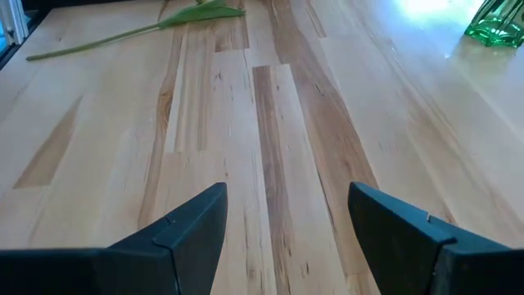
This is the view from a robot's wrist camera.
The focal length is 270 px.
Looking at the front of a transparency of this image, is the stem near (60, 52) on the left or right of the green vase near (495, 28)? left
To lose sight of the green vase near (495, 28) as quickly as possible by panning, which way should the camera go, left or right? left
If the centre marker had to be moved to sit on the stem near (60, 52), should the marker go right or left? left
